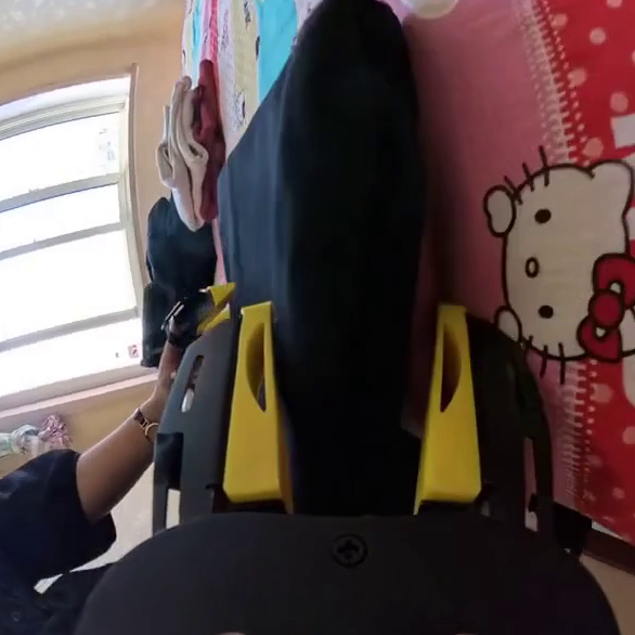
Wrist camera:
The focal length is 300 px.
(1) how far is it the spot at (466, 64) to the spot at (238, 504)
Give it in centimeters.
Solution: The distance is about 16.4 cm.
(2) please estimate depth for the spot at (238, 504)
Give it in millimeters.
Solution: About 61 mm from the camera.
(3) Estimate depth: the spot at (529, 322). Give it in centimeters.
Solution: 10.1 cm from the camera.
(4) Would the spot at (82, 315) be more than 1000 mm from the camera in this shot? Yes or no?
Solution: yes
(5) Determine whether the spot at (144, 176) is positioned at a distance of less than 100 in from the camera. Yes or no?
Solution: yes
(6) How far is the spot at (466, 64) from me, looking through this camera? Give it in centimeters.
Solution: The camera is 8.5 cm from the spot at (466, 64).
